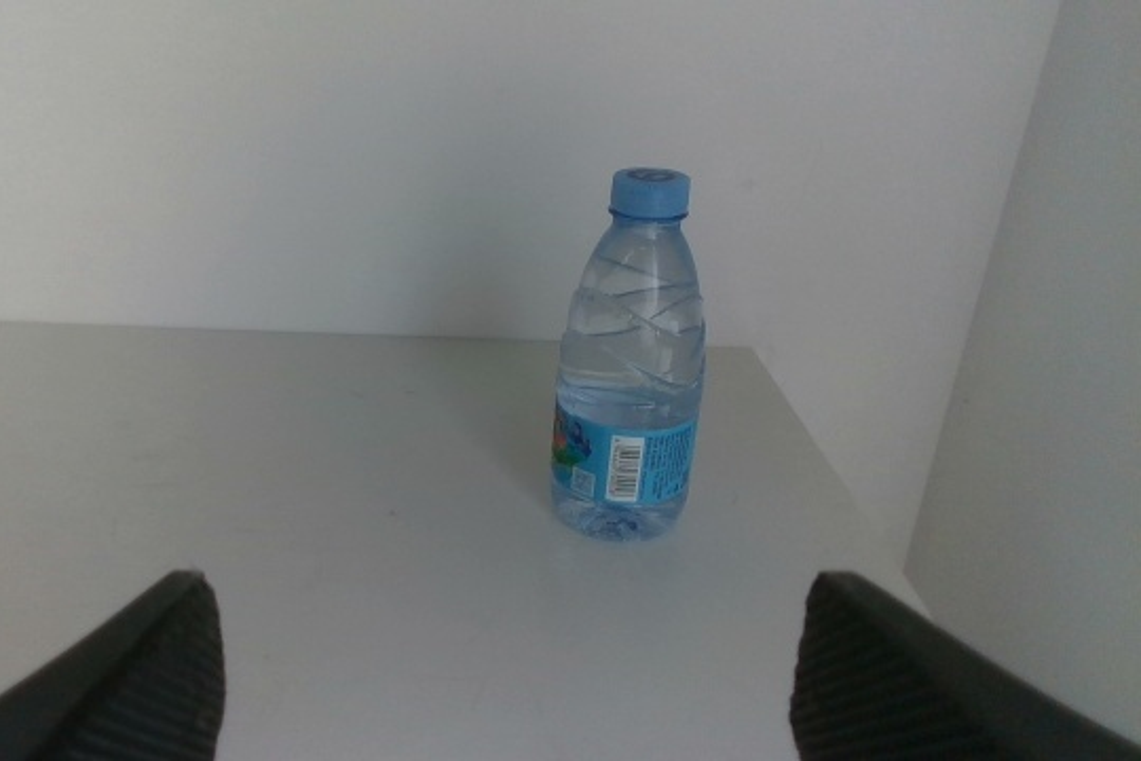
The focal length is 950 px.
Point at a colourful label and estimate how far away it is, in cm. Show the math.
Pixel: (622, 466)
Edges: (552, 450), (689, 467)
Apparent span = sqrt((689 - 552)^2 + (467 - 450)^2) = 138 px
Physical span ≈ 6.2 cm
Distance from the camera = focal length * physical span / apparent span = 950 * 6.2 / 138 = 42.7 cm
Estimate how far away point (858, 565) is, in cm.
44.7
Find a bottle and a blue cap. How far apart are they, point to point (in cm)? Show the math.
Bottle: pixel (630, 351), depth ≈ 40.7 cm
Blue cap: pixel (649, 191), depth ≈ 38.4 cm
Offset across the image ≈ 6.4 cm
Depth offset = 40.7 - 38.4 = 2.3 cm
Total distance = sqrt(offset across the image^2 + depth offset^2) = sqrt(6.4^2 + 2.3^2) = 6.8 cm
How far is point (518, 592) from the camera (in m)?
0.416
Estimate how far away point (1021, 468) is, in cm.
60.0
